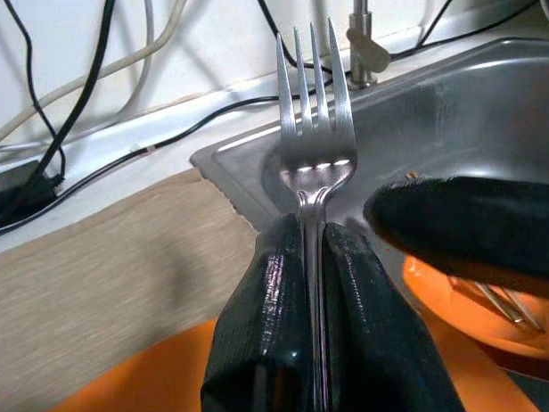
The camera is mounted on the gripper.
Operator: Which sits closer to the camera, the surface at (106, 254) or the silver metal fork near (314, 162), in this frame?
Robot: the silver metal fork near (314, 162)
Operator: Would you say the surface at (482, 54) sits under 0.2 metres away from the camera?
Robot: no
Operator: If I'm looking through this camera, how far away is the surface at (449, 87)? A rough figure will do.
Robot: 0.50 metres
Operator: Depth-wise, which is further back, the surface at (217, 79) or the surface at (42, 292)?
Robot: the surface at (217, 79)
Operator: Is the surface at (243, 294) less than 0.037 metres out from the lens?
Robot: no
